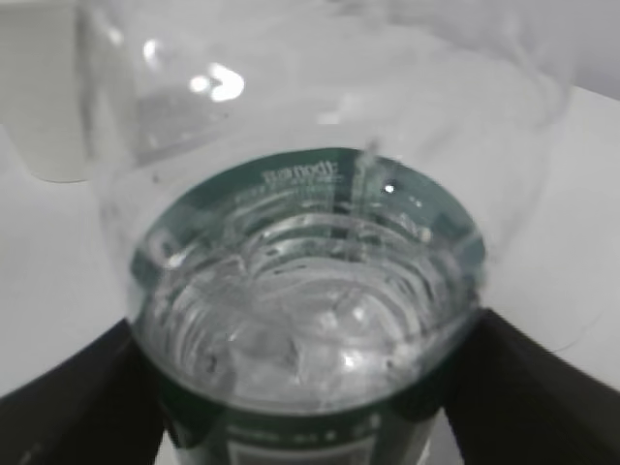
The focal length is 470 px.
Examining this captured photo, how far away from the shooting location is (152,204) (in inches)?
8.62

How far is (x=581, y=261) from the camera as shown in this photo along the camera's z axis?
0.656ft

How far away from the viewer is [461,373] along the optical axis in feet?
0.331

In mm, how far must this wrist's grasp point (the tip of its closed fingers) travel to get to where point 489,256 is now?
110

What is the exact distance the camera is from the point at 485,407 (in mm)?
90

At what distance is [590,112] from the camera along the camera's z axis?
30.5 centimetres

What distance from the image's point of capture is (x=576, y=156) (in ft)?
0.866

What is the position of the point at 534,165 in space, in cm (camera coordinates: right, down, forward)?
(11.9, -2.6, 25.6)

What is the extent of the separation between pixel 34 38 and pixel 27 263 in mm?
86

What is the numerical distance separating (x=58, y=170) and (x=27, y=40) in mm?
64

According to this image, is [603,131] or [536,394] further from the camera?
[603,131]

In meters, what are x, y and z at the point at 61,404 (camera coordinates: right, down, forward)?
(-0.037, 0.028, 0.070)

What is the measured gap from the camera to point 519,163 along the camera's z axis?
0.257m

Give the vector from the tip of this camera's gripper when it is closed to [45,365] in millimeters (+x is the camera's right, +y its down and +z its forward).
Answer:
(-85, 23, 33)

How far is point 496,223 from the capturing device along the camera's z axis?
21.8cm

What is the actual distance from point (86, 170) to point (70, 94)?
41 mm

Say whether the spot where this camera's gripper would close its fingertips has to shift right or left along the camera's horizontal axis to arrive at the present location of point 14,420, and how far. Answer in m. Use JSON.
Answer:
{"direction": "left", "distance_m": 0.040}

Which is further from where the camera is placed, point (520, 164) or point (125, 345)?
point (520, 164)

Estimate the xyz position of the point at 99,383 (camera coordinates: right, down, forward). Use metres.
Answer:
(-0.034, 0.027, 0.077)

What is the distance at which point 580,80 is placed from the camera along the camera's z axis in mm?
334

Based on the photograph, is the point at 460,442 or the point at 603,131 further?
the point at 603,131

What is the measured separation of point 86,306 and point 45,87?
3.54 inches

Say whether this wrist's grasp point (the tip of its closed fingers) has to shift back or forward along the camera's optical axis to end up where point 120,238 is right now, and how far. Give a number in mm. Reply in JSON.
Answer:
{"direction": "forward", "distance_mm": 81}

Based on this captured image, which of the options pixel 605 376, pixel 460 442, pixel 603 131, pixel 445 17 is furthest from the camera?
pixel 445 17

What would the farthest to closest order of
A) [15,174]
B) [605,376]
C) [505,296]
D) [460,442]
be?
[15,174] > [505,296] > [605,376] > [460,442]

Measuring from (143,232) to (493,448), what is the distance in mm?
163
